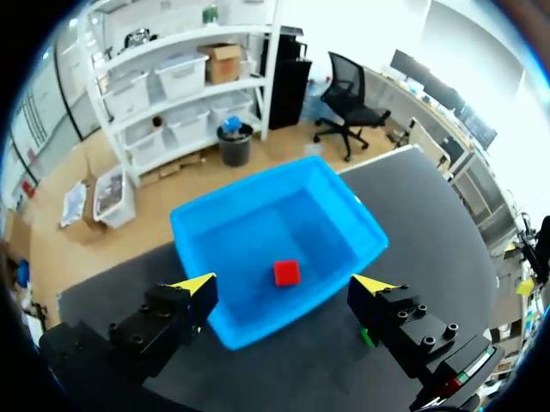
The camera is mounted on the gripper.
* **blue plastic box (x, y):** x=196, y=225
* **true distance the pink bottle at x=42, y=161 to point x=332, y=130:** not in this picture
* **point x=361, y=228 depth estimate:** 23.8 centimeters
